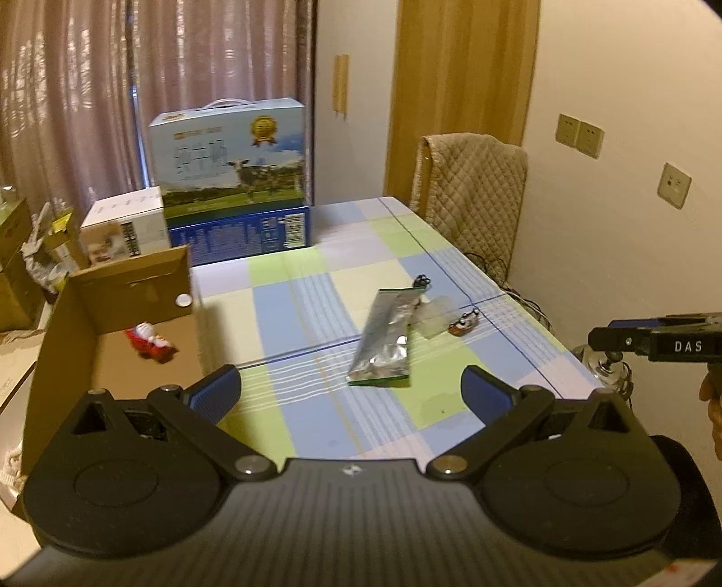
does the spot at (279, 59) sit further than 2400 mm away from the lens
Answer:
Nope.
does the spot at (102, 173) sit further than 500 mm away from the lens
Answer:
Yep.
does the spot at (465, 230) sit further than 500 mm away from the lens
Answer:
Yep.
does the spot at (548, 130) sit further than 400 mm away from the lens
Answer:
Yep.
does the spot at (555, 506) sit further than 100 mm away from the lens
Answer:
Nope.
